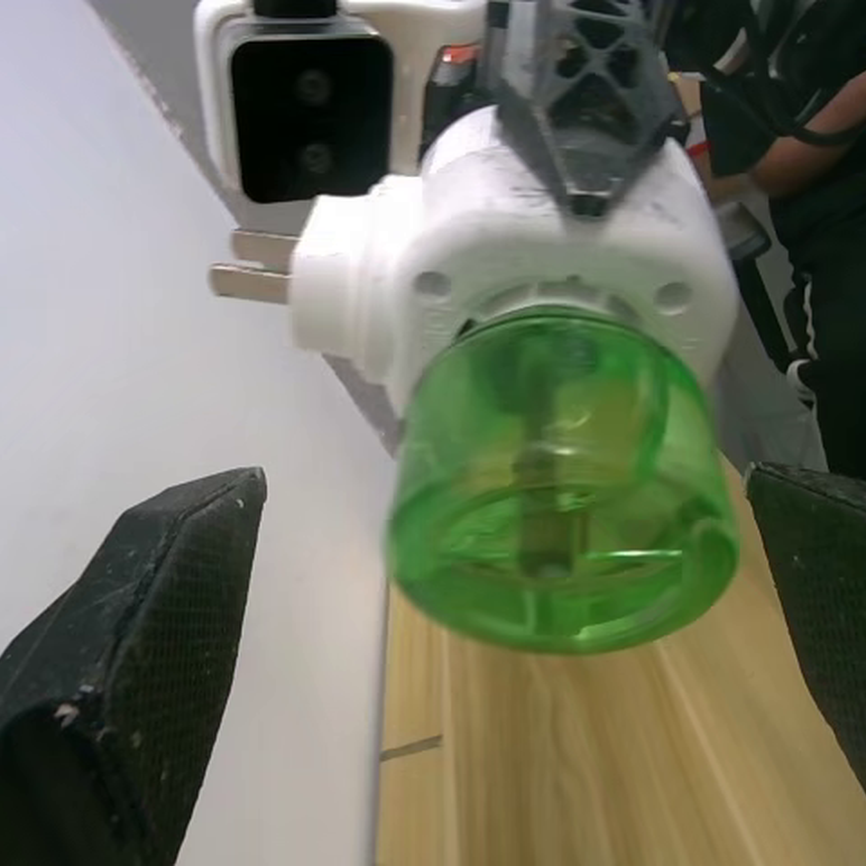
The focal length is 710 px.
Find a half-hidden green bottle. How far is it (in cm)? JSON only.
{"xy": [581, 479], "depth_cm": 8.9}
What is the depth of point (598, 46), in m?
0.11
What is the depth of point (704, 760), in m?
0.33
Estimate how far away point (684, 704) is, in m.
0.36
